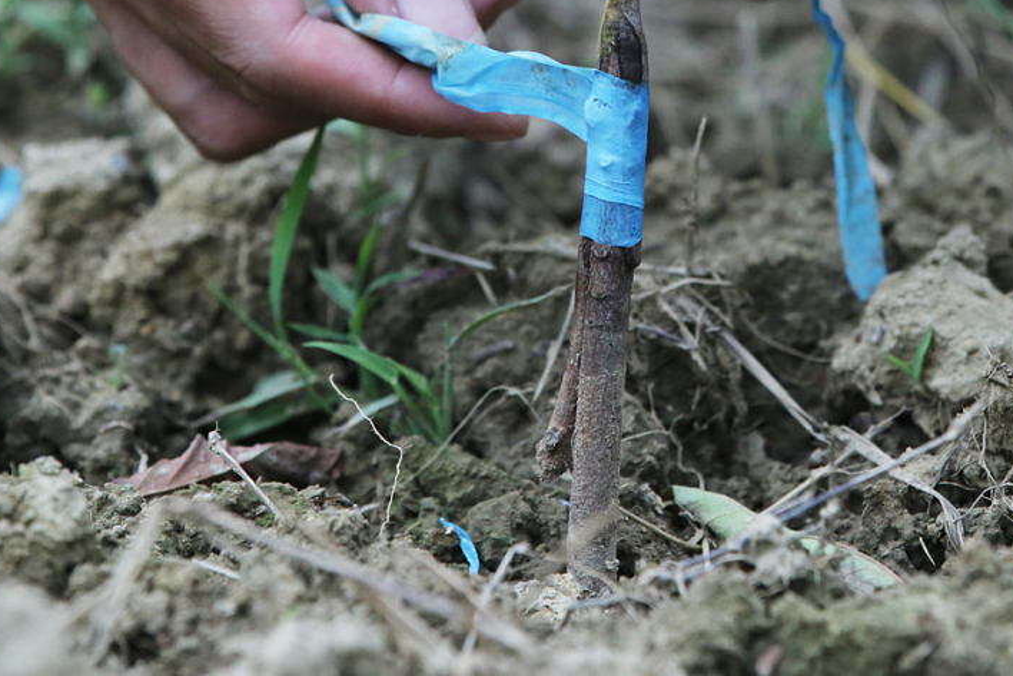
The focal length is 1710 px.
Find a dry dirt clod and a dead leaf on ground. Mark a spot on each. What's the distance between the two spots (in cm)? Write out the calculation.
Dry dirt clod: at (1000, 216), depth ≈ 42.2 cm
Dead leaf on ground: at (248, 457), depth ≈ 34.9 cm
Offset across the image ≈ 18.1 cm
Depth offset = 42.2 − 34.9 = 7.3 cm
Total distance = √(offset across the image² + depth offset²) = √(18.1² + 7.3²) = 19.5 cm
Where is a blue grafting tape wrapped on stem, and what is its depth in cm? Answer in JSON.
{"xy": [598, 89], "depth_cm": 30.9}
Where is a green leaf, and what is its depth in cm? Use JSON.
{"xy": [743, 523], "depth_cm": 31.6}
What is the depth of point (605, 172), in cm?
30.6
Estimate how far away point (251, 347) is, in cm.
40.2
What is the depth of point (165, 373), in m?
0.394
